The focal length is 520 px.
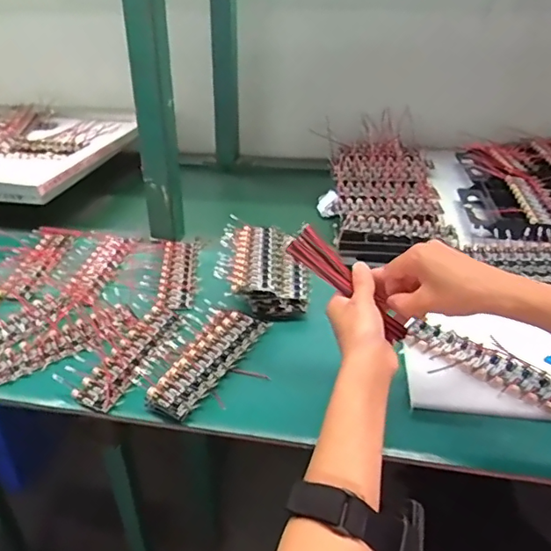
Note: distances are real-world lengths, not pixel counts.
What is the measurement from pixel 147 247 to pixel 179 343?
0.746 ft

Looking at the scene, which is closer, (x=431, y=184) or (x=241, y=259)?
(x=241, y=259)

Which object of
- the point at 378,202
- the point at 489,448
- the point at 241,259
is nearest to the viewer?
the point at 489,448

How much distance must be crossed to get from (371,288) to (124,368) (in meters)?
0.270

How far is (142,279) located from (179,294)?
62mm

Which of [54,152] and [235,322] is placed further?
[54,152]

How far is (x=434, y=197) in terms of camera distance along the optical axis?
84.5cm

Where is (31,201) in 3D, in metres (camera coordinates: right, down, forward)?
(-0.385, -0.116, 0.797)

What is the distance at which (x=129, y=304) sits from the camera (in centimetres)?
63.7

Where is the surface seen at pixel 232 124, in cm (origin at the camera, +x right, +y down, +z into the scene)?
(-9.0, -31.6, 105.5)

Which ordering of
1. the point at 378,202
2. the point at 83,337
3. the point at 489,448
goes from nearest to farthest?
1. the point at 489,448
2. the point at 83,337
3. the point at 378,202

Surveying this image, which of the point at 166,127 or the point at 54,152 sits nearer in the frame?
the point at 166,127

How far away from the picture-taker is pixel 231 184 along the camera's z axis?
40.24 inches

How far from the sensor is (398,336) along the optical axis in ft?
1.550

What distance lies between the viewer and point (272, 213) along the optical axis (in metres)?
0.920

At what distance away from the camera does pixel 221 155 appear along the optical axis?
1074mm

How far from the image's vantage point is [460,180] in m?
0.914

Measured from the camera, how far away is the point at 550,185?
0.807 m

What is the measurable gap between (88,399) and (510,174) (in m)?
0.703

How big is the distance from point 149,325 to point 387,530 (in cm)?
34.5

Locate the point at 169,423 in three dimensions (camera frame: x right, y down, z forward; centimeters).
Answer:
(-10.1, 13.8, 50.2)

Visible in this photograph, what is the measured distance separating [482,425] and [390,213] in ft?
1.228

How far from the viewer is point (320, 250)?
484 millimetres
